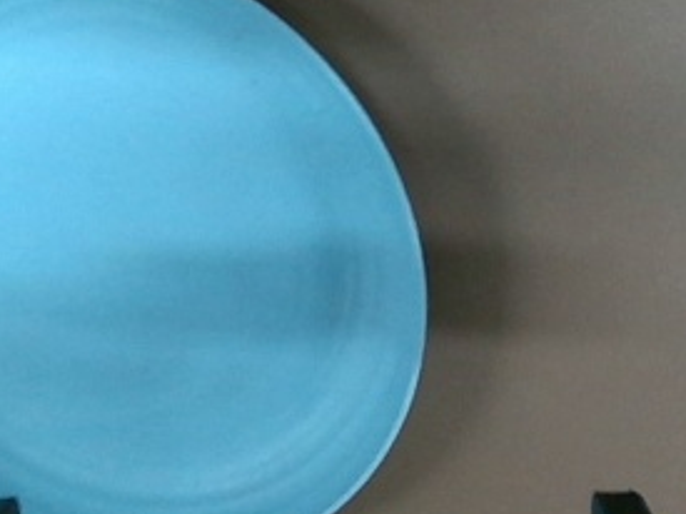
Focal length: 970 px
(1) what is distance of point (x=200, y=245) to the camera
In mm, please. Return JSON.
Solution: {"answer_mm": 298}
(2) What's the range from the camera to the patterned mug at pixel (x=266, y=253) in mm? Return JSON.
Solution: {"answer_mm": null}
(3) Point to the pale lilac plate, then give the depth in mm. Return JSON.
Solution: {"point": null, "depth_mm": null}
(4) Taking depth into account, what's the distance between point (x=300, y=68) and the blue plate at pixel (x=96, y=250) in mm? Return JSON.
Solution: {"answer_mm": 93}
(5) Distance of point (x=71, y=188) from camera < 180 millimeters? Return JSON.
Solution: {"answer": false}
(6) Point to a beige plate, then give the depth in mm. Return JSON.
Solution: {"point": null, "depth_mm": null}
